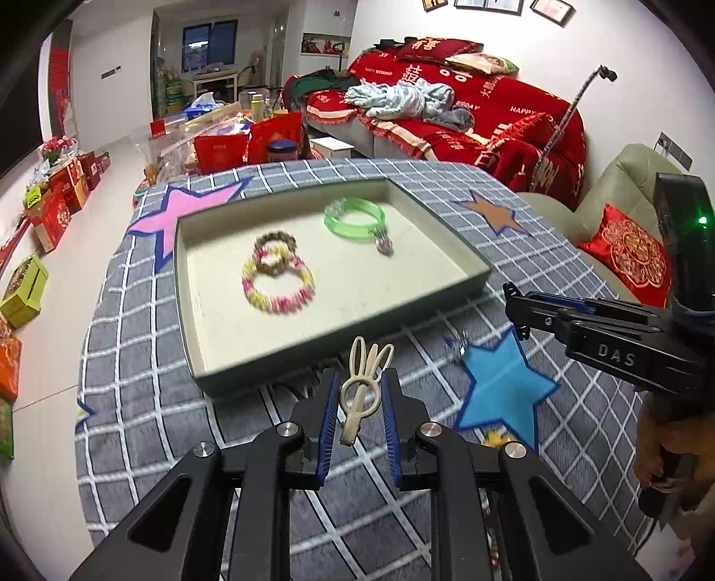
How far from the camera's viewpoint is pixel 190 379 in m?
0.18

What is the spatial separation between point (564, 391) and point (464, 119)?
68.63 inches

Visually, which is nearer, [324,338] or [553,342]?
[324,338]

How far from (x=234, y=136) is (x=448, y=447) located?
0.79 metres

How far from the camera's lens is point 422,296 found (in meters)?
0.22

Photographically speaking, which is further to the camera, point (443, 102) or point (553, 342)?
point (443, 102)

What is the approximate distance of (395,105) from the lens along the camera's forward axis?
1.29m

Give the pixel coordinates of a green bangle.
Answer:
(355, 217)

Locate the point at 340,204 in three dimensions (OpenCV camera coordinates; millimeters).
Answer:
(-26, -131, 339)

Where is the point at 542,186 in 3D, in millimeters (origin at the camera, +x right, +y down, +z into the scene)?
(849, -559, 991)

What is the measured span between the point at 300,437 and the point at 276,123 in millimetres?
876

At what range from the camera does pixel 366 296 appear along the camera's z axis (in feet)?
0.84

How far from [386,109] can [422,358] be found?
62.79 inches

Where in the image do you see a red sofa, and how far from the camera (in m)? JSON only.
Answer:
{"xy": [498, 107], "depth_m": 1.234}

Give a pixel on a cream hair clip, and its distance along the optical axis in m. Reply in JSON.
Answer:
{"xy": [361, 393], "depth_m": 0.119}

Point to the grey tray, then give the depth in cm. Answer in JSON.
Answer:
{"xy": [340, 344], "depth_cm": 20.5}

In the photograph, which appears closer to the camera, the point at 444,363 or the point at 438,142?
the point at 444,363

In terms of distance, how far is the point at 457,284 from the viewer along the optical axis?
23.8cm

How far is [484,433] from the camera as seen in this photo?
18.3 centimetres

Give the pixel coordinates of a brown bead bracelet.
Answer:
[275,253]

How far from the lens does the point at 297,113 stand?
68.9 centimetres

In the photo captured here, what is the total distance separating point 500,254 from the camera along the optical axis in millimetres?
347
